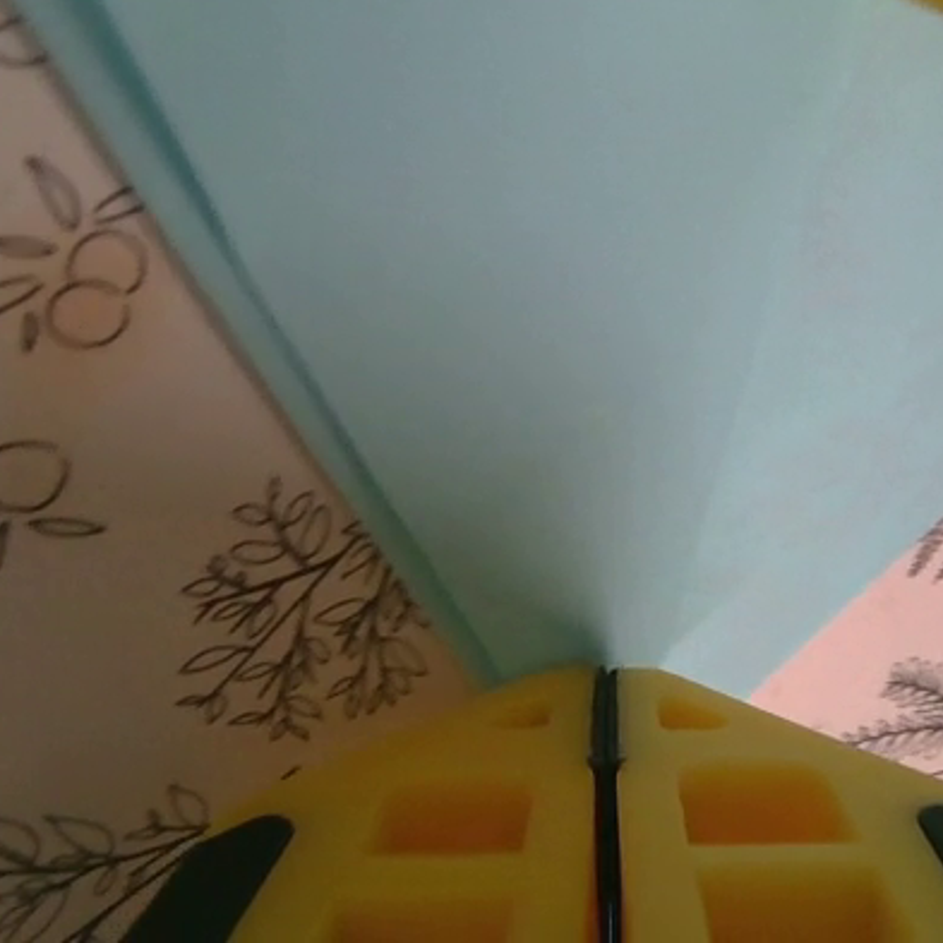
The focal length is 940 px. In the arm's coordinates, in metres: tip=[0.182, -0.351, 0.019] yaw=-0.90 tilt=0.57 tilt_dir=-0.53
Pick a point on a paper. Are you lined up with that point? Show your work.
Paper: pixel (603, 224)
Going straight down, the gripper lands at: (576, 683)
Error right in the image ≈ 0.003 m
Error up in the image ≈ 0.047 m
Image right, in the arm's axes = (cos(yaw), sin(yaw)) = (cos(-0.90), sin(-0.90)) = (0.622, -0.783)
Image up, in the arm's axes = (-sin(yaw), cos(yaw)) = (0.783, 0.622)
Move = error right × image right + error up × image up = 0.003 × (0.622, -0.783) + 0.047 × (0.783, 0.622) = (0.039, 0.027) m
New position = tip + move = (0.182, -0.351) + (0.039, 0.027) = (0.221, -0.324) m
Distance to move = √(0.039² + 0.027²) = 0.047 m
Lined up (within 0.02 m)? 0.047 ≥ 0.02, so no
